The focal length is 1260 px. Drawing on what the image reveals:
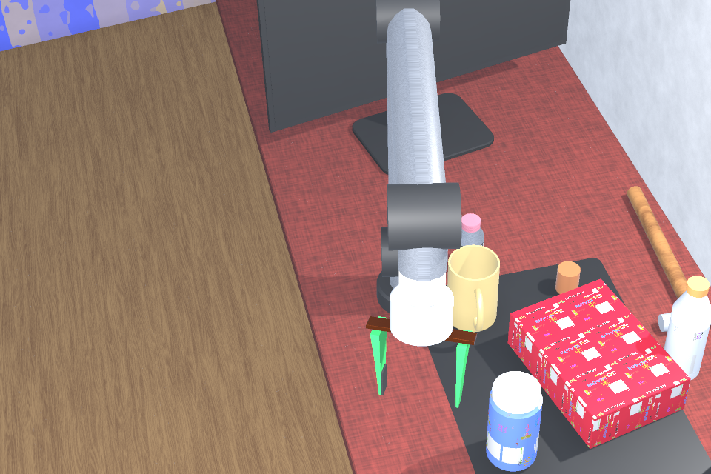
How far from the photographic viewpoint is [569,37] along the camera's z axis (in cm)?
308.2

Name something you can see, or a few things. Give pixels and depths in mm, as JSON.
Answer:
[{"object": "hammer", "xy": [658, 248], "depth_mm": 2005}, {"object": "cylinder", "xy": [567, 277], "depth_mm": 1935}]

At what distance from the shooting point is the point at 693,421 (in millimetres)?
1775

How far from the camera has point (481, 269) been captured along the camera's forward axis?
192.0 cm

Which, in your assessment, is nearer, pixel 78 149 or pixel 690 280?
pixel 690 280

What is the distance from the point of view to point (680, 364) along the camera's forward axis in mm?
1806

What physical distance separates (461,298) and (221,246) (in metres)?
1.416

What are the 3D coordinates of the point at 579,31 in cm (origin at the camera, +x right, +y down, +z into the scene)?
(53.5, -49.1, 300.5)

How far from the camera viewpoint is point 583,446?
1.748m

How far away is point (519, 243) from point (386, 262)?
0.945 ft

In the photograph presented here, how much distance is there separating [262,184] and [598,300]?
1.640 m

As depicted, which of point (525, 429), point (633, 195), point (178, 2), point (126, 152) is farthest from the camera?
point (178, 2)

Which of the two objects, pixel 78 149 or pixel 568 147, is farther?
pixel 78 149

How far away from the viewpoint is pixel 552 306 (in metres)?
1.856

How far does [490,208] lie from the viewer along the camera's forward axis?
211.9cm

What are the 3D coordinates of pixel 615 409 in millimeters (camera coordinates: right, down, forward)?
(353, 234, 1711)

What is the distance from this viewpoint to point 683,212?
2.603m

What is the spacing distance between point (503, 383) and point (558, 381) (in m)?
0.144
